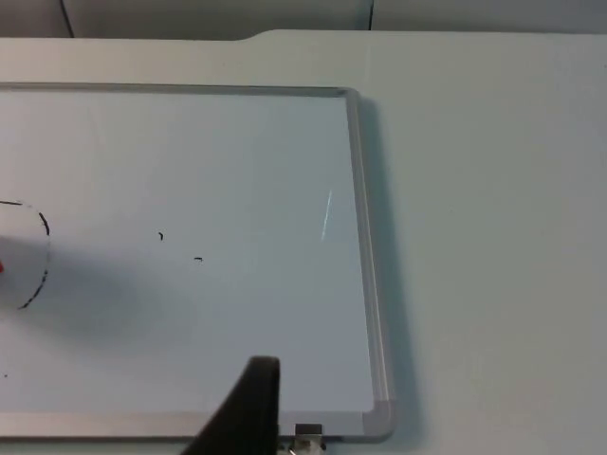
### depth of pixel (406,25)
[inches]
29.7 inches

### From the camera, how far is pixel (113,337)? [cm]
42.7 centimeters

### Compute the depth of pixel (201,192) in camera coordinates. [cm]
52.7 centimeters

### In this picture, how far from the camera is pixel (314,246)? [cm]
48.8 centimeters

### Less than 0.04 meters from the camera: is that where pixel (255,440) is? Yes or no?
no

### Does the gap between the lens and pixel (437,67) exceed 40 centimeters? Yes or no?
yes

